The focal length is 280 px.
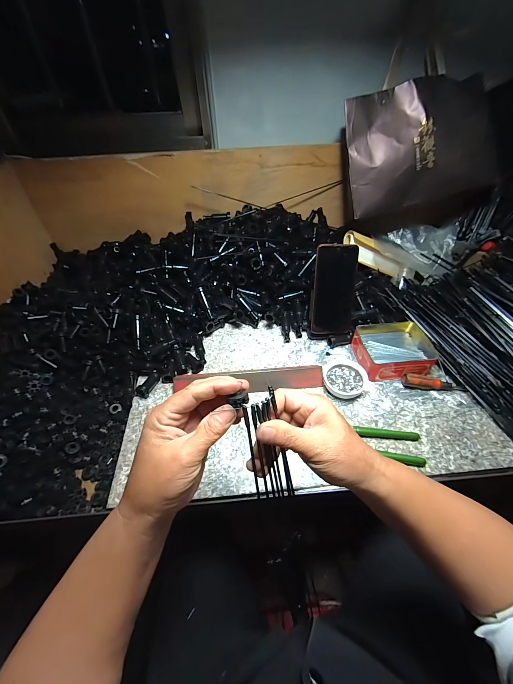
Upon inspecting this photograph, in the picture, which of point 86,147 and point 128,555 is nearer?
point 128,555

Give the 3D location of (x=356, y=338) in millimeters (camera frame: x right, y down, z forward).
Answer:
(191, -7, 540)

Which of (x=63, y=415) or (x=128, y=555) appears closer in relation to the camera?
(x=128, y=555)

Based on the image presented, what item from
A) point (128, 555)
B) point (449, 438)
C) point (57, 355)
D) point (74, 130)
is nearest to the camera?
point (128, 555)

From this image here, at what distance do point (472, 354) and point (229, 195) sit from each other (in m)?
0.605

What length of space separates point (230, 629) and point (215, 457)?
0.229 metres

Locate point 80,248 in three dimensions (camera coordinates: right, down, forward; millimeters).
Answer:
(-456, -243, 732)

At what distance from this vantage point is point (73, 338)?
0.524 m

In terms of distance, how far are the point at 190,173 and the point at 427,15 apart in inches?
22.62

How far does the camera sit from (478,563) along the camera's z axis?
24.8 cm

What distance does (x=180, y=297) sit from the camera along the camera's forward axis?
596 millimetres

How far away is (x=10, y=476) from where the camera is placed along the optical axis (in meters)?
0.400

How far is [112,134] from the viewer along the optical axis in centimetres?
79.6

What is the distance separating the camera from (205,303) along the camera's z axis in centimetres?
57.0

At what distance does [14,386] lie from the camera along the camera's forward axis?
455mm

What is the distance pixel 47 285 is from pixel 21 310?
0.087 m

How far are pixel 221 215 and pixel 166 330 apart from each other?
0.331 metres

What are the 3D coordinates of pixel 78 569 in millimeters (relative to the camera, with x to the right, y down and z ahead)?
(-141, 181, 225)

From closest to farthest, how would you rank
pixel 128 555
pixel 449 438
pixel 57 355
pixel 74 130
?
1. pixel 128 555
2. pixel 449 438
3. pixel 57 355
4. pixel 74 130

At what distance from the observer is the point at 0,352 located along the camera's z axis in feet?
1.593

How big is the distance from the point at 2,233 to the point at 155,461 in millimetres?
657

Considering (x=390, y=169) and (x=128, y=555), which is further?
(x=390, y=169)

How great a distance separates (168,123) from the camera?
77.3cm
